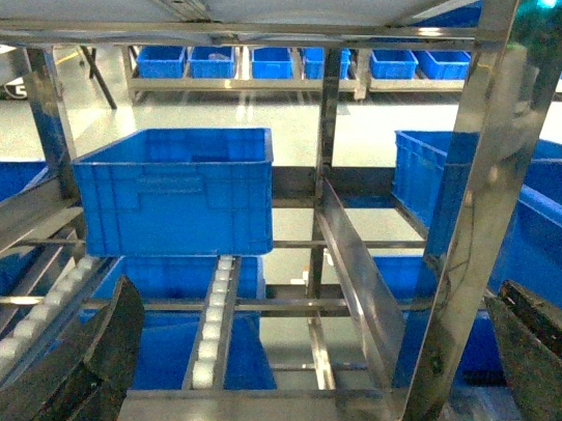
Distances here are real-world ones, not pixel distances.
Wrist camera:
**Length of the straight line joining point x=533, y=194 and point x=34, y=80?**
0.979 m.

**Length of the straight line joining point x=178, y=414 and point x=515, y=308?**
0.400 m.

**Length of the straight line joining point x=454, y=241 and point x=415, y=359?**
0.132 m.

